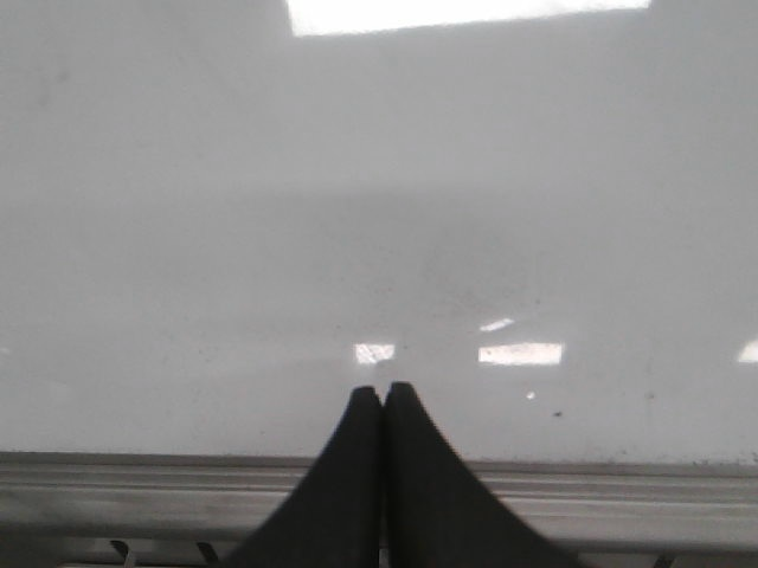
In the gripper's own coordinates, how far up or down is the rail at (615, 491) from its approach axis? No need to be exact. down by 3 centimetres
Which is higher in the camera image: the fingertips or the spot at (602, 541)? the fingertips
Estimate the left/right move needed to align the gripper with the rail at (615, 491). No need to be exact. right by 6 centimetres
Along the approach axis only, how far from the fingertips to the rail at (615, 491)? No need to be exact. approximately 2 centimetres
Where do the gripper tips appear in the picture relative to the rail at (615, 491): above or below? above
